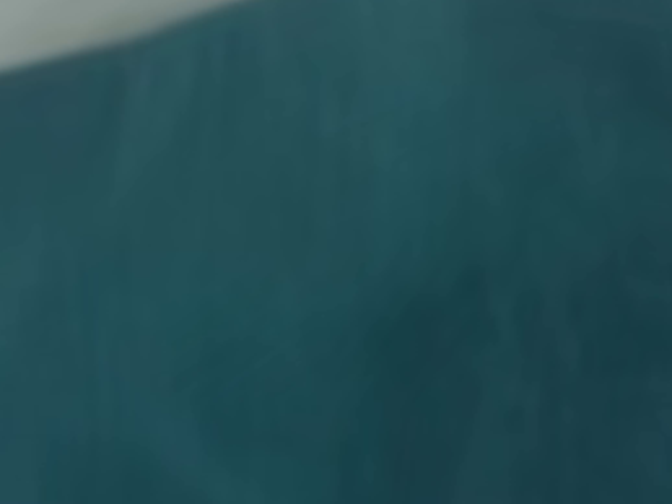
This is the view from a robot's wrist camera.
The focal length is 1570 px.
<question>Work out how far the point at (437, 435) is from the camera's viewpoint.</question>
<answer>32.3 centimeters</answer>
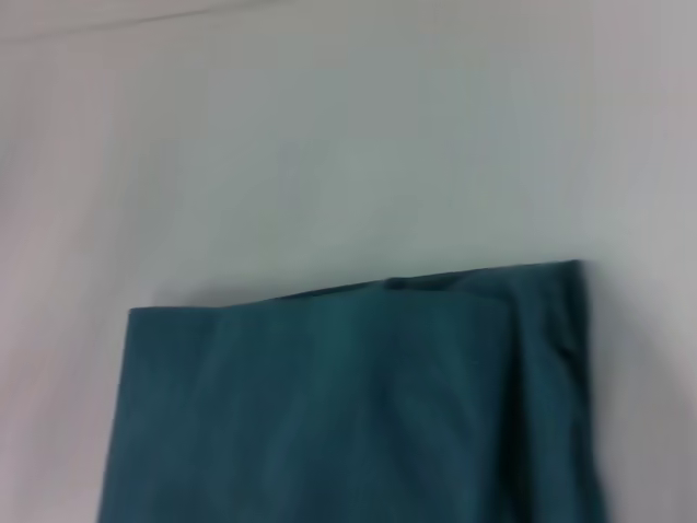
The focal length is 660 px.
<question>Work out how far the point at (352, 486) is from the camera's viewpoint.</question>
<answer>31.5 centimeters</answer>
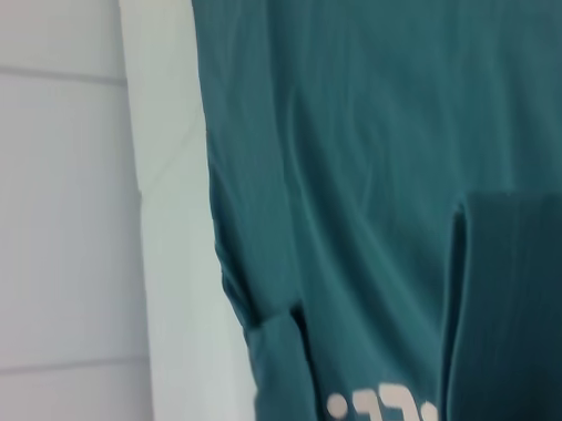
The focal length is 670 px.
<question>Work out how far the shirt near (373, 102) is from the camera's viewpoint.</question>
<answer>38.2 centimeters</answer>
